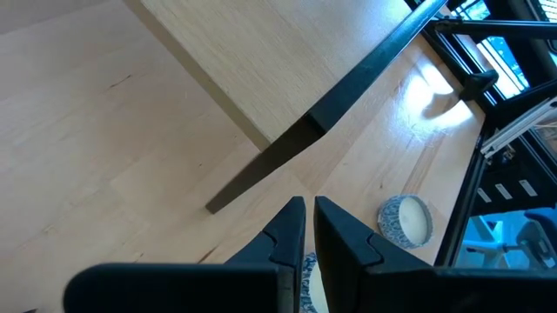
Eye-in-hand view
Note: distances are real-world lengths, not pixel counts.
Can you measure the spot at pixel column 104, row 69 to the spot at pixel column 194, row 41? Around 6.9 inches.
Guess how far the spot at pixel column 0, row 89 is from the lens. Around 8.2 inches.
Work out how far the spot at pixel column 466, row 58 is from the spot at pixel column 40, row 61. Around 26.7 inches.
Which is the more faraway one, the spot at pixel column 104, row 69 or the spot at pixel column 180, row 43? The spot at pixel column 104, row 69.
